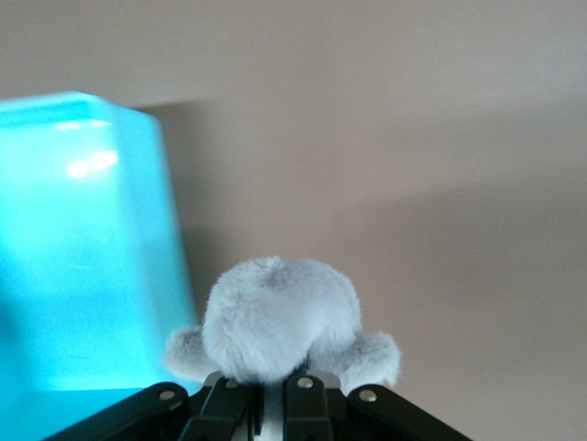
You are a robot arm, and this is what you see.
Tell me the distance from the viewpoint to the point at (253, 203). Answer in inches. ~14.6 in
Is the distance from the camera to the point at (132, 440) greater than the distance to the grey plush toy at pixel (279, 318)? no
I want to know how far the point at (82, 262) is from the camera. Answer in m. ~0.401 m
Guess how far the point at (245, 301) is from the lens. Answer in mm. ~125 mm
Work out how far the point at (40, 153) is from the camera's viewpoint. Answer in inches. ~14.8 in
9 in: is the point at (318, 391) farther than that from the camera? no
